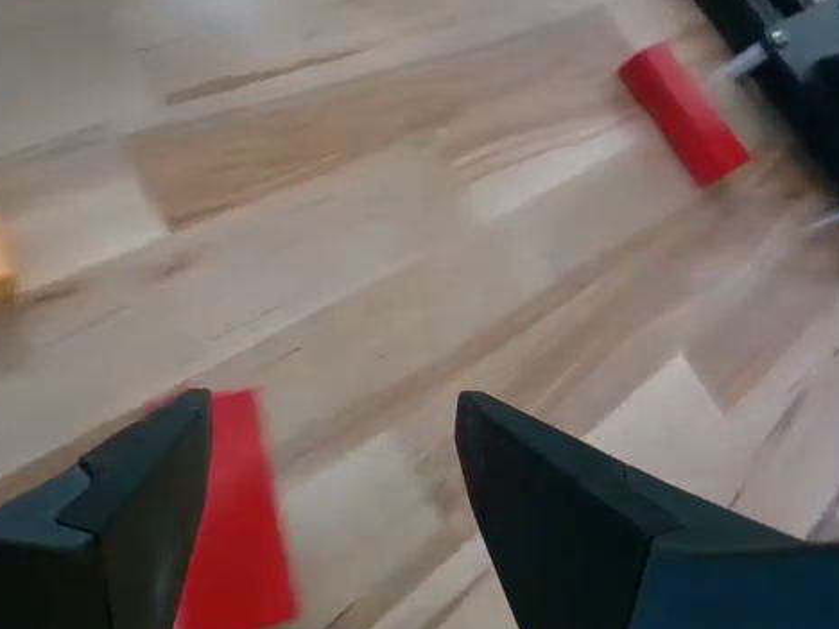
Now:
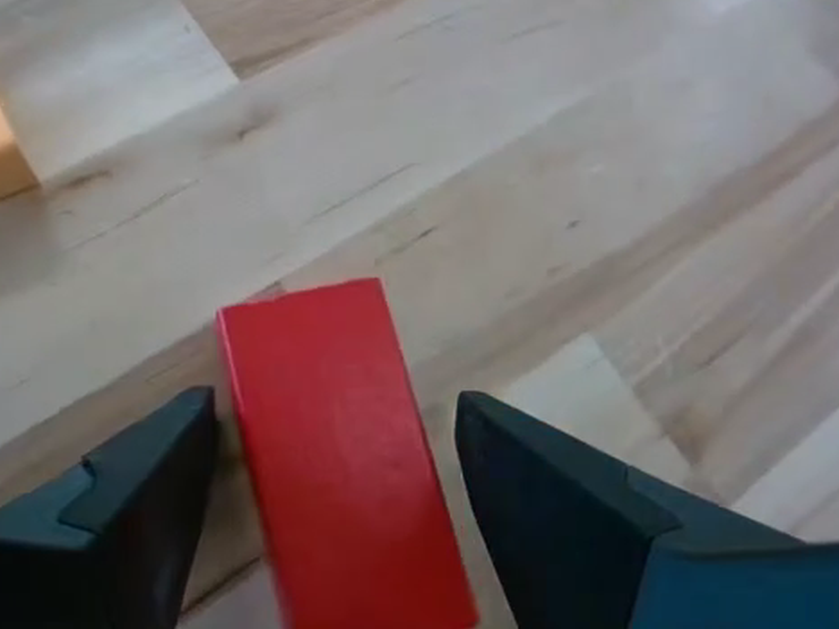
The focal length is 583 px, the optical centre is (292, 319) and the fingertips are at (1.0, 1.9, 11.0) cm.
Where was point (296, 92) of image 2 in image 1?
[211, 244]
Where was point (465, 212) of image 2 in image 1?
[318, 340]
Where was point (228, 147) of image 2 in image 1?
[160, 281]
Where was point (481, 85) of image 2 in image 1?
[335, 251]
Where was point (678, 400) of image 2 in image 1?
[440, 475]
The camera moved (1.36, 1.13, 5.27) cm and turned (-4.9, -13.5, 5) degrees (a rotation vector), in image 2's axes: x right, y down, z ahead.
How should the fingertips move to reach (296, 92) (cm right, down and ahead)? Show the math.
Same point in image 1: (211, 244)
Lens distortion: small
Without the rotation = (211, 244) rotated by (4.9, 13.5, -5) degrees = (340, 195)
Disparity in y = 195 − 92 = 103 px
Pixels from centre = 195 − 319 = -124 px
Depth = (focal length × move down − pixels from centre × move ahead) / disparity = (583 × 1.13 − (-124) × 5.27) / 103 = (658.79 − (-653.48)) / 103 = 1312.27 / 103 = 12.7 cm
Right of the camera = (x − centre x) × depth / focal length = (296 − 292) × 12.7 / 583 = 0.1 cm
Down from the camera = (y − centre y) × depth / focal length = (92 − 319) × 12.7 / 583 = -4.9 cm
From the fingertips = (right, down, depth) − fingertips = (0.1, -4.9, 12.7) − (1.0, 1.9, 11.0) = (-0.9, -6.8, 1.7) cm
Is that point where the fingertips would close? no
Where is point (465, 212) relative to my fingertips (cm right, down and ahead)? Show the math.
Same point in image 1: (318, 340)
Lens distortion: small
Without the rotation = (318, 340) rotated by (4.9, 13.5, -5) degrees = (459, 281)
Disparity in y = 281 − 212 = 69 px
Pixels from centre = 281 − 319 = -38 px
Depth = (focal length × move down − pixels from centre × move ahead) / disparity = (583 × 1.13 − (-38) × 5.27) / 69 = (658.79 − (-200.26)) / 69 = 859.05 / 69 = 12.4 cm
Right of the camera = (x − centre x) × depth / focal length = (465 − 292) × 12.4 / 583 = 3.7 cm
Down from the camera = (y − centre y) × depth / focal length = (212 − 319) × 12.4 / 583 = -2.3 cm
From the fingertips = (right, down, depth) − fingertips = (3.7, -2.3, 12.4) − (1.0, 1.9, 11.0) = (2.7, -4.2, 1.4) cm
Is that point where the fingertips would close? no
